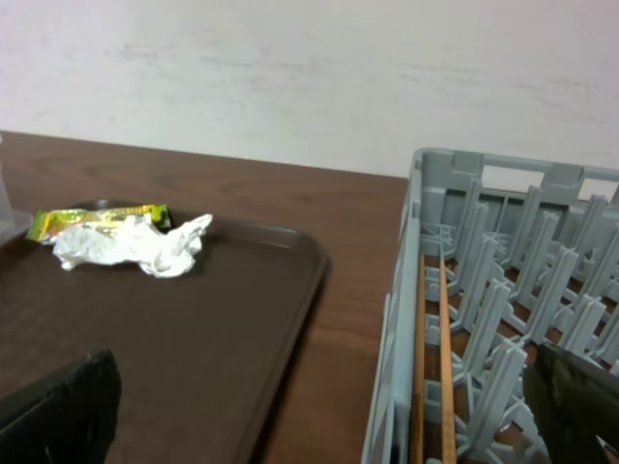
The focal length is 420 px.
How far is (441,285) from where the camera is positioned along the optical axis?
1.180 feet

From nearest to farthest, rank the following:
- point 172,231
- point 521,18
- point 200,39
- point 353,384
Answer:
point 353,384 → point 172,231 → point 521,18 → point 200,39

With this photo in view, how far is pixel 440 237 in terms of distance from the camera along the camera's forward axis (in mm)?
435

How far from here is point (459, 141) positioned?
1.844 feet

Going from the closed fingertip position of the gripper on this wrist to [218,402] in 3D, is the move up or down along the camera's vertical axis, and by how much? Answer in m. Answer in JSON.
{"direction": "down", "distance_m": 0.078}

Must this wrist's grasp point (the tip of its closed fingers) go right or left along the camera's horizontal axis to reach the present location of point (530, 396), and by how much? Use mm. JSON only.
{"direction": "right", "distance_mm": 46}

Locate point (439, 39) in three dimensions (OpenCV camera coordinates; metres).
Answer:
(0.160, -0.237, 0.509)

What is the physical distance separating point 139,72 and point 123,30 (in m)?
0.057

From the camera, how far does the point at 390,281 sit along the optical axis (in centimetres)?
39.5

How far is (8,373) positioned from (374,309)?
27.5cm

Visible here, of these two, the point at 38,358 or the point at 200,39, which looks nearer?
the point at 38,358

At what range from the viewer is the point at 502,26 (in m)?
0.490

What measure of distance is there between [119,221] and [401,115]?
0.375m

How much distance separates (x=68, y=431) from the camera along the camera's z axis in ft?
0.264

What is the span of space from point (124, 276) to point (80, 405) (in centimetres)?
32.7

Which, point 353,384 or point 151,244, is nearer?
point 353,384

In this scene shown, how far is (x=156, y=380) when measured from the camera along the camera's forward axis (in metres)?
0.289

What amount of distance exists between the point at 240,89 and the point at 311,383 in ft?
1.422

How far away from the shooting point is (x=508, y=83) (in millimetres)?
518

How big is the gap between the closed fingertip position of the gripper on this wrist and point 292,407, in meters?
0.200

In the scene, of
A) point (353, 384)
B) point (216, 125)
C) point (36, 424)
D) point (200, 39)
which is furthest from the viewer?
point (216, 125)

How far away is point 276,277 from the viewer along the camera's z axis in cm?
39.3

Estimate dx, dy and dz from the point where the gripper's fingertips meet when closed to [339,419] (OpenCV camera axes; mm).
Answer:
(18, 87, 175)

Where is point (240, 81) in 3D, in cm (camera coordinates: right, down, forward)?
(-9.5, -20.8, 58.0)

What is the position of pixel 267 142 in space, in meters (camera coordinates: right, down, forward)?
(-0.061, -0.132, 0.616)

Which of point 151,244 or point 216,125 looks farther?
point 216,125

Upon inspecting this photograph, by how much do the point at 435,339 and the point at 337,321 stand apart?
3.15 inches
